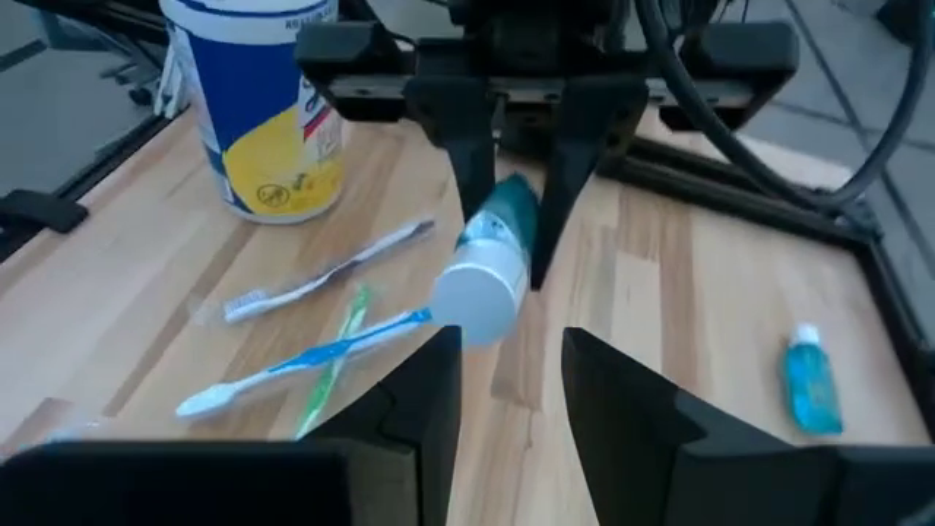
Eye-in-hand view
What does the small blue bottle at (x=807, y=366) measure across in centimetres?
3.7 cm
